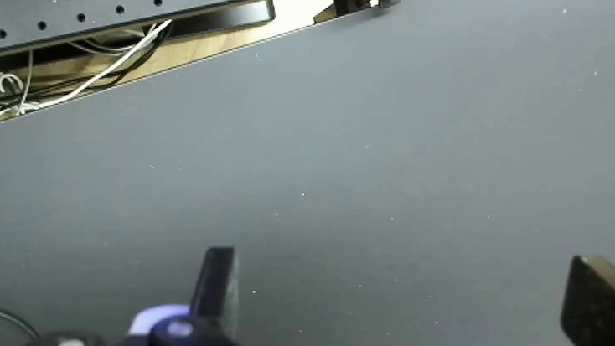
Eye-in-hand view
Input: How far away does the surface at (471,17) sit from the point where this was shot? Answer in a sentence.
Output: It's 56.9 cm away.
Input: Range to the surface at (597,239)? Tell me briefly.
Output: 62.7 cm or so.
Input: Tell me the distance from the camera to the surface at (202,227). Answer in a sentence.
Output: It's about 54.0 cm away.
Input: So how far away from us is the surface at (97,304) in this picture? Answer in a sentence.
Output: Its depth is about 53.0 cm.
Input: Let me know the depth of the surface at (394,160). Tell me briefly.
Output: Roughly 57.0 cm.
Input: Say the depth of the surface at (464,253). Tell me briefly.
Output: 59.8 cm from the camera.
